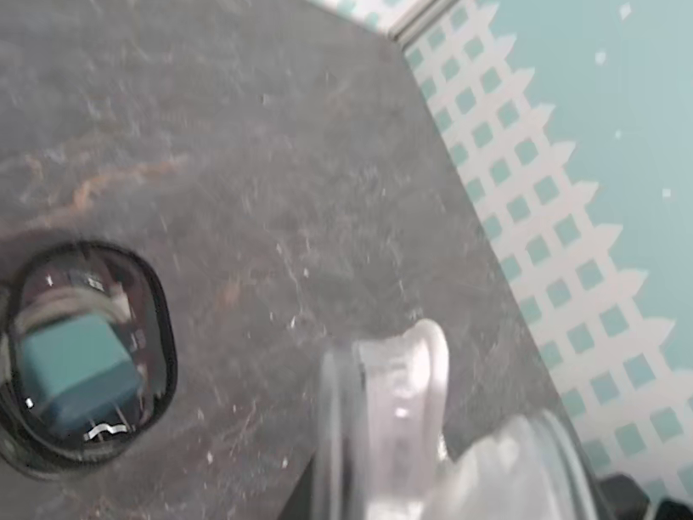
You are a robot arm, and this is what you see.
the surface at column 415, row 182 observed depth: 695 millimetres
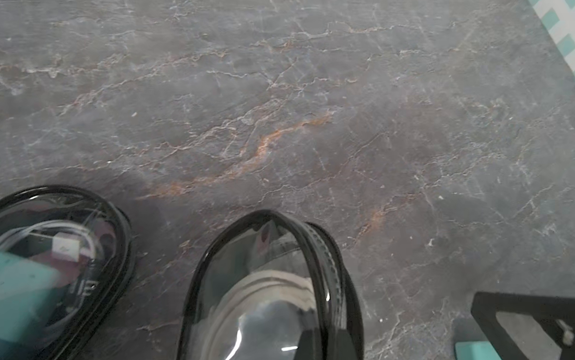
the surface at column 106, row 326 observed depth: 199 millimetres
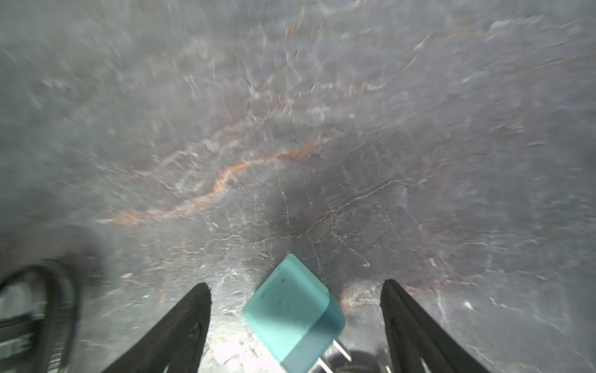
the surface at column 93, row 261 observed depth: 155 millimetres
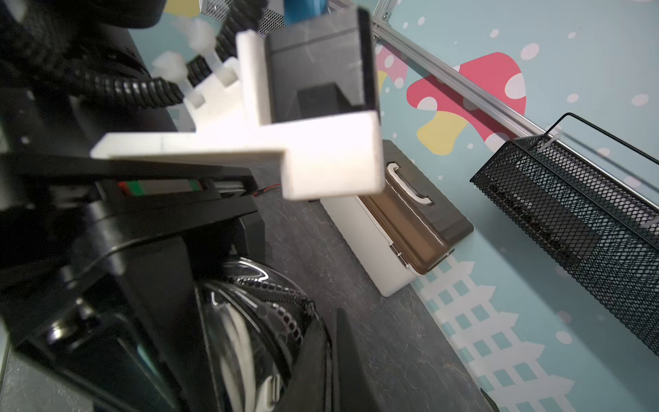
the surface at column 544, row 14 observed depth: 438 millimetres
